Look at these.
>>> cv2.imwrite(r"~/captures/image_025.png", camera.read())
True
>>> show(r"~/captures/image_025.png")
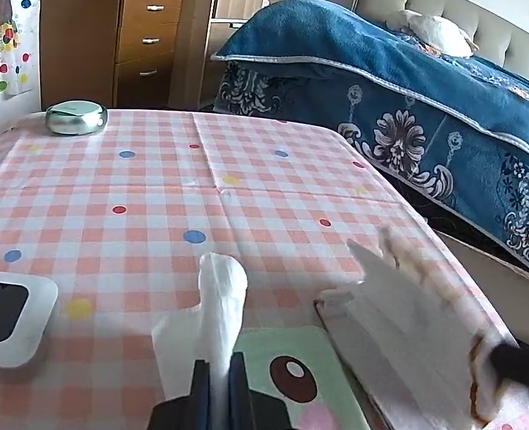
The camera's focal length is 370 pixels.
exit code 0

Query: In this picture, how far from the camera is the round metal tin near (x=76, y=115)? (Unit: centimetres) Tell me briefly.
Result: I'd estimate 34.2 centimetres.
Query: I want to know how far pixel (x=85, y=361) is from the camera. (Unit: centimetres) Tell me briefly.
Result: Roughly 15.0 centimetres.
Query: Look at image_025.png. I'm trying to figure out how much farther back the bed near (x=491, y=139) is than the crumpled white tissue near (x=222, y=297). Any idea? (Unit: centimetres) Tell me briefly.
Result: Estimated 41.2 centimetres.
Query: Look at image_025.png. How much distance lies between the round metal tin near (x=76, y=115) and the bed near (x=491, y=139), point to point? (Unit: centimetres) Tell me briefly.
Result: The distance is about 59.7 centimetres.
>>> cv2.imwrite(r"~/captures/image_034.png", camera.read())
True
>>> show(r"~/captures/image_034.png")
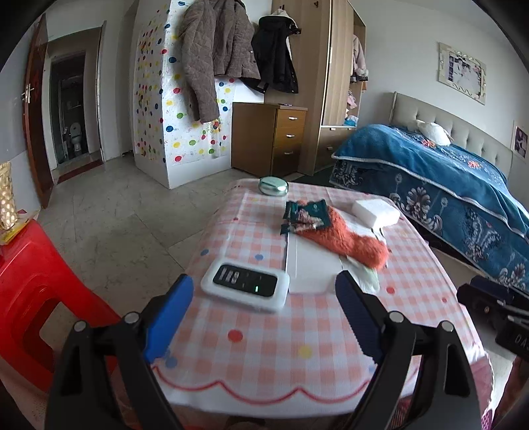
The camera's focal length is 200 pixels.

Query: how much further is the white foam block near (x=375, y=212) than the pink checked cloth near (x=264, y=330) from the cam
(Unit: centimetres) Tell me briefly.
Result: About 16.8 centimetres.
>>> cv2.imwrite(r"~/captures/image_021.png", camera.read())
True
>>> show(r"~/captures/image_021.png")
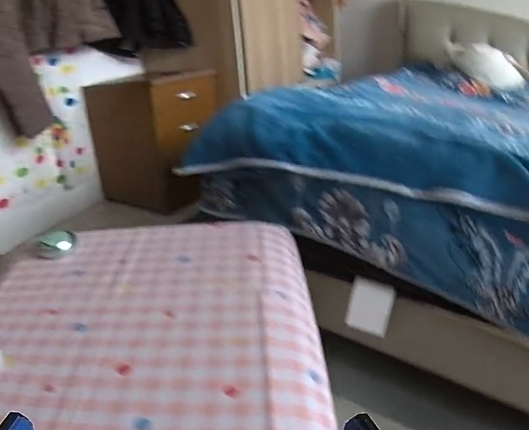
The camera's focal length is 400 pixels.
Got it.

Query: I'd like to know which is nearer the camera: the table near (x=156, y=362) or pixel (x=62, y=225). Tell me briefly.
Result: It's the table near (x=156, y=362).
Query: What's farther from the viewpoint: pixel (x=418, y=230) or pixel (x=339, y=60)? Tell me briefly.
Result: Pixel (x=339, y=60) is more distant.
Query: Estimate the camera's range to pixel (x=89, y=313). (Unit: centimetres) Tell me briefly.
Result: Around 45.0 centimetres.
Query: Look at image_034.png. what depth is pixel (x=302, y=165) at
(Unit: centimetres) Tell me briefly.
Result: It's about 171.7 centimetres away.
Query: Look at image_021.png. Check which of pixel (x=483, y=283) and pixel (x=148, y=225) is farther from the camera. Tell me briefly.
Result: Pixel (x=148, y=225).
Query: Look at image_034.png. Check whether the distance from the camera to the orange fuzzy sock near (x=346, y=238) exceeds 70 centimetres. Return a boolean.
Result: false
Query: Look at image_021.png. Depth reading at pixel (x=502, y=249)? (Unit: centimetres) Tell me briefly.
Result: It's about 55.9 centimetres away.
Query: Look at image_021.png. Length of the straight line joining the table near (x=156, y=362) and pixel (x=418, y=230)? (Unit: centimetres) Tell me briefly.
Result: I'd say 46.2 centimetres.
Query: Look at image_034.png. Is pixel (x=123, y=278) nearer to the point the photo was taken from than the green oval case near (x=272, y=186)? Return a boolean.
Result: false
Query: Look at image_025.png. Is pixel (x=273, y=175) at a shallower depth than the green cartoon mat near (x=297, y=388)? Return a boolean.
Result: false
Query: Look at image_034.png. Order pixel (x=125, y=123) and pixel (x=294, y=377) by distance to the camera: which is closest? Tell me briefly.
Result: pixel (x=294, y=377)
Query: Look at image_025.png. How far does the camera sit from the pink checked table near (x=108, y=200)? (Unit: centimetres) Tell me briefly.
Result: Maybe 26.3 centimetres.
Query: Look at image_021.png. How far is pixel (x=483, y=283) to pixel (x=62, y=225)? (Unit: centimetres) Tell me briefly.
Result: They're about 169.2 centimetres apart.
